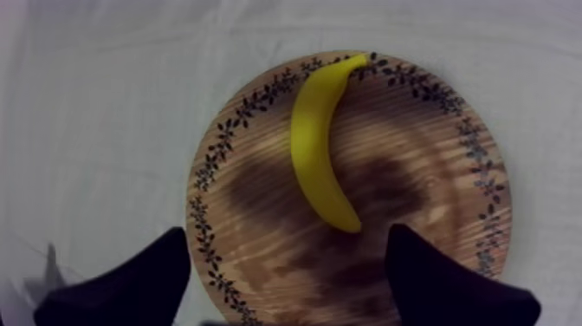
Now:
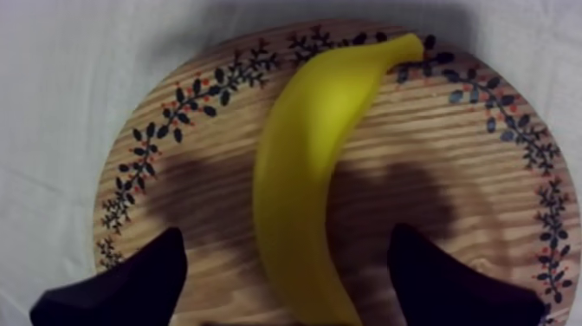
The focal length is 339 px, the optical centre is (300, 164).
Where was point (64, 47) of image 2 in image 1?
[163, 83]
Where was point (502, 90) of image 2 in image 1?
[418, 73]
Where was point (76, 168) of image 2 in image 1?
[175, 157]
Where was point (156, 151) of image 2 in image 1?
[232, 135]
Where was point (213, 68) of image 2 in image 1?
[263, 85]
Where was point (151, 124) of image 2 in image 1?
[229, 119]
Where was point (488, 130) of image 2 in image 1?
[413, 96]
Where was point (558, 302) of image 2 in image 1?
[497, 202]
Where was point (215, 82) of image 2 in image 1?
[265, 93]
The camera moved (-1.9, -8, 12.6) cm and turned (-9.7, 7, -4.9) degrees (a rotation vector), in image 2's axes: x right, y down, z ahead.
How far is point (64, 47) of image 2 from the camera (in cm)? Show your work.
In image 1: (163, 83)
Lens distortion: too large to triangulate
Depth by eye ≈ 18.2 cm
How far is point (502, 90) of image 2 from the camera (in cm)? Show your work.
In image 1: (418, 73)
Lens distortion: too large to triangulate
Depth by eye ≈ 13.6 cm
